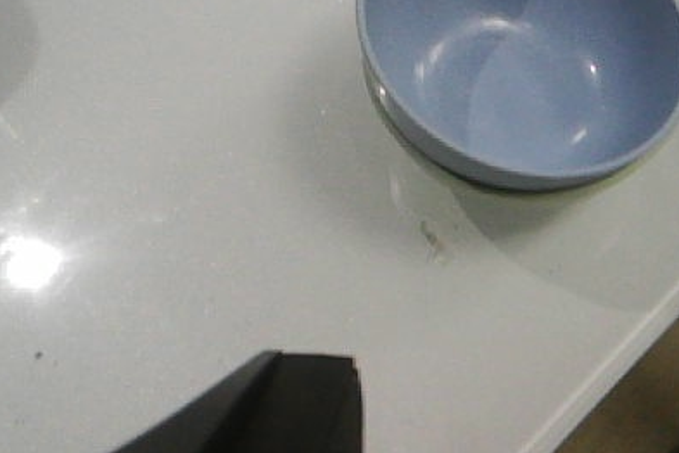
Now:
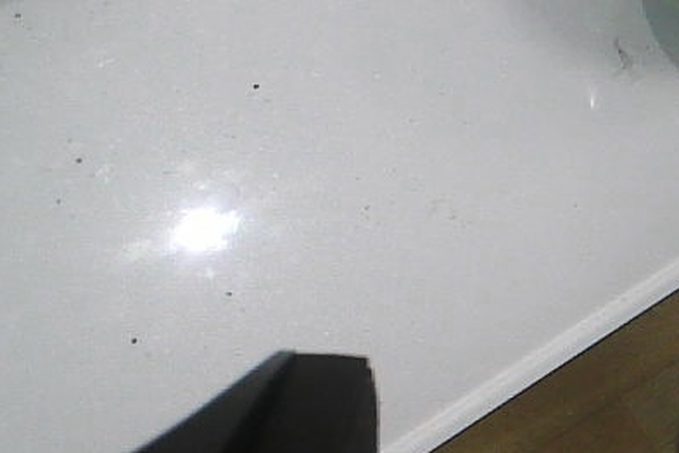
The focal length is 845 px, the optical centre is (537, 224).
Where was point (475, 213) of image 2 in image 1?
hidden
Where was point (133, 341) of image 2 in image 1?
out of view
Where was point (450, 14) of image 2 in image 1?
[243, 223]
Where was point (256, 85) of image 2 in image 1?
[40, 350]
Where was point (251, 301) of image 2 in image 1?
out of view
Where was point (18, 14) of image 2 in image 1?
out of view
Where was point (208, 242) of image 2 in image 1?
out of view
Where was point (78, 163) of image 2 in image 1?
out of view
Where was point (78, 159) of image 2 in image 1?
out of view
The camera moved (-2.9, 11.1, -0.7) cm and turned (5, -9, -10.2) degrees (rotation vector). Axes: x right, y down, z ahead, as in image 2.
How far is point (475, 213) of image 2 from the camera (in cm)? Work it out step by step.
Same point in image 1: hidden, so can't triangulate
Depth by eye ≈ 34.5 cm
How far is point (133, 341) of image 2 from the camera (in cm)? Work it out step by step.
Same point in image 1: out of view, so can't triangulate
Depth by eye ≈ 32.3 cm
